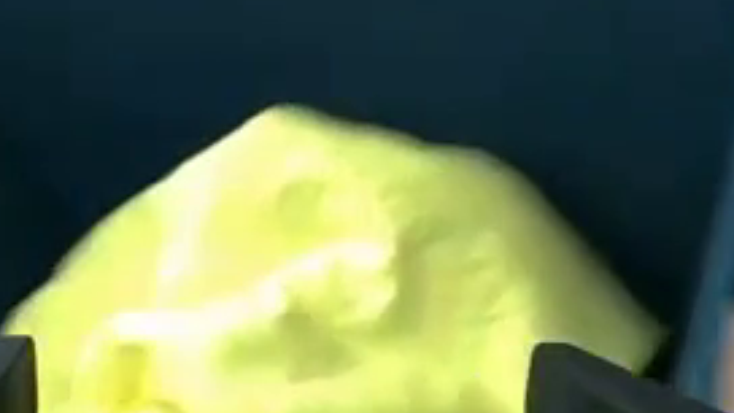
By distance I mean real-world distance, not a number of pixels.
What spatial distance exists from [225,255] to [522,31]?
14.3cm

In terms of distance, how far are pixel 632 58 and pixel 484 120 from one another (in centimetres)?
6.9

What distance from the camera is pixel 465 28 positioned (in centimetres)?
34.4

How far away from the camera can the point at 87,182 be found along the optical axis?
50.0cm

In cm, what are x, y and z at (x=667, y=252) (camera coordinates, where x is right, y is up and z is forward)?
(11.8, -1.9, 37.6)

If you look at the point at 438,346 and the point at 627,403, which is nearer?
the point at 627,403

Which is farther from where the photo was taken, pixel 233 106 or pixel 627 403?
pixel 233 106

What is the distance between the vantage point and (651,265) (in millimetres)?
386

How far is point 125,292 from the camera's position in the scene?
14.59 inches

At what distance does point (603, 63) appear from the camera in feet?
1.077

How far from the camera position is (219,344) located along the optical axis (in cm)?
32.7

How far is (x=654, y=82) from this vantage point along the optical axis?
0.325 metres

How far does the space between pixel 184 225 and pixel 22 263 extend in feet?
0.501

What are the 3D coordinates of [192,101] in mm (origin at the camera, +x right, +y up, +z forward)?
(-87, 52, 428)

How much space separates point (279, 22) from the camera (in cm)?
37.6

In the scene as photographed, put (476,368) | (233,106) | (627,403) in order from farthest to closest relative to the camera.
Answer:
1. (233,106)
2. (476,368)
3. (627,403)

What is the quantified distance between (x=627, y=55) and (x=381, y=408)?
0.489 ft

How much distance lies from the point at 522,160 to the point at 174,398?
6.82 inches

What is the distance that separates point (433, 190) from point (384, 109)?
6.0 centimetres

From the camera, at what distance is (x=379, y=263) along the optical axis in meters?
0.340

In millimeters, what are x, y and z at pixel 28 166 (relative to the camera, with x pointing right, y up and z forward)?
(-192, 24, 473)

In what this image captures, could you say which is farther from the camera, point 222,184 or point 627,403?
point 222,184

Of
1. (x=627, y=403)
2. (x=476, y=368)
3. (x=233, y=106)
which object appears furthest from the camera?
(x=233, y=106)
